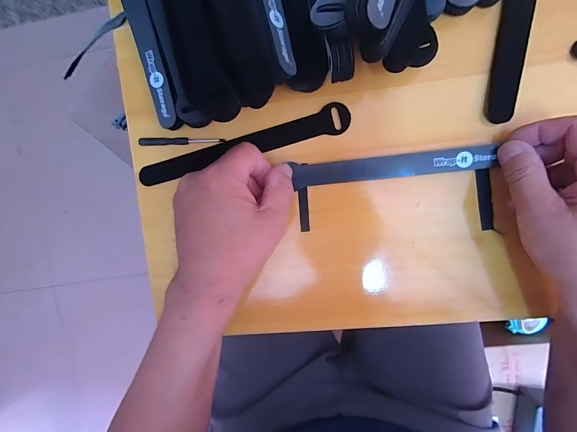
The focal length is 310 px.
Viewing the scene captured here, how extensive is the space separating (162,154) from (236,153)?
96 millimetres

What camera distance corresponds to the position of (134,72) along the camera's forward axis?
285mm

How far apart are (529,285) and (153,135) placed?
14.06 inches

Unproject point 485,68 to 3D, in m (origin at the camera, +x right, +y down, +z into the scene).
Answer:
(0.163, -0.122, 0.252)

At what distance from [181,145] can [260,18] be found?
12.7cm

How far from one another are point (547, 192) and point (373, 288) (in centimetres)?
44.4

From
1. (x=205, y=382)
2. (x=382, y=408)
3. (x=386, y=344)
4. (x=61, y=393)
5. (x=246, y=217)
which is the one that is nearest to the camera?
(x=246, y=217)

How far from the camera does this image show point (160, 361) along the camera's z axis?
0.227m

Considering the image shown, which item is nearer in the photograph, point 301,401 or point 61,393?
point 301,401

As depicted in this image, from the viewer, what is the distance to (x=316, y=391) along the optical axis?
39.2 cm

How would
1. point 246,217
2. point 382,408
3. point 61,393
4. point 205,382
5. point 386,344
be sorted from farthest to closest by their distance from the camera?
point 61,393 → point 386,344 → point 382,408 → point 205,382 → point 246,217

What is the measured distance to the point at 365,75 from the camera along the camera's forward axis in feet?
0.851

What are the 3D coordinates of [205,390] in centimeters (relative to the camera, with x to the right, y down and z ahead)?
(-6.6, 14.0, 24.5)

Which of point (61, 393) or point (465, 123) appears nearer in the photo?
point (465, 123)

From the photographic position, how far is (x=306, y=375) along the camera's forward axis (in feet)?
1.346

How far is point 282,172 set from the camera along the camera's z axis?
9.91 inches

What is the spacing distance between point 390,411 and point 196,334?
273mm

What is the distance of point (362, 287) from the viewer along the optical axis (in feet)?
2.075

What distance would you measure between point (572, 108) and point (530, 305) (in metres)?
0.168

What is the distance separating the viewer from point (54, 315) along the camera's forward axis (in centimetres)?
95.0

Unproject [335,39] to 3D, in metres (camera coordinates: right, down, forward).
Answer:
(0.031, -0.114, 0.198)

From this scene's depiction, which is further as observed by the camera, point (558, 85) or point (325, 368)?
point (325, 368)

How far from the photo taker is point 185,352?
0.715 ft
